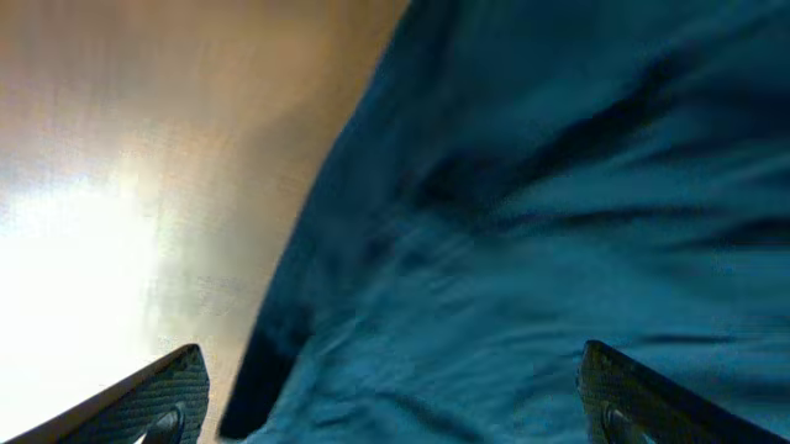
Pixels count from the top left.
Operator: After a 4 cm push forward along its pointing axis, is the end effector still shy of the navy cloth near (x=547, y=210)? Reply YES or NO.
Robot: YES
Operator: how much to move the arm left or right and up or down so it lines up with the navy cloth
Robot: That's 6.0 cm right and 0.8 cm up.
